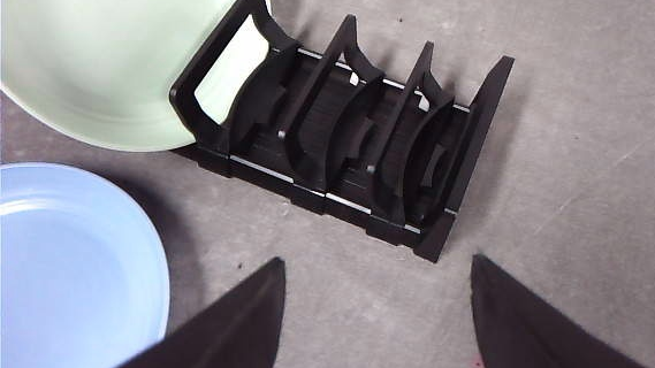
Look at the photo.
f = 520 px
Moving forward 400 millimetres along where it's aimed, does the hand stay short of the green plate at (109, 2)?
no
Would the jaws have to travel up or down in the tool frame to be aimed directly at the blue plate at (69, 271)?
down
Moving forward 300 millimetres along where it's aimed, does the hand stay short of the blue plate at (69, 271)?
no
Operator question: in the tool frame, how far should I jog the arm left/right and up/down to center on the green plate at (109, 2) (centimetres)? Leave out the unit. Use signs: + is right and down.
(-17, -4)
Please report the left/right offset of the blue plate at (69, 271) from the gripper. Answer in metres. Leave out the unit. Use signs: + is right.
-0.19
